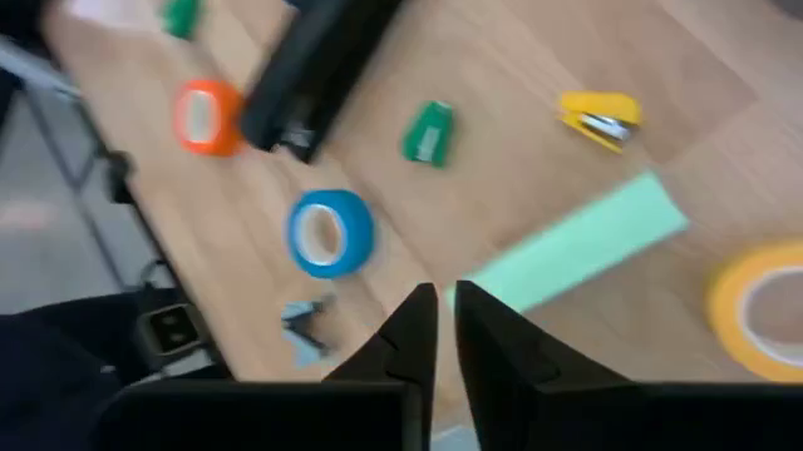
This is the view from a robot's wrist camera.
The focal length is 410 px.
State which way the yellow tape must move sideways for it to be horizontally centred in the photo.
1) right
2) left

2

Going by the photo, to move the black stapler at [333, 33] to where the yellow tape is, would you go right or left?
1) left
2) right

2

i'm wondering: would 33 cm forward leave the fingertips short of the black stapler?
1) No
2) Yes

1

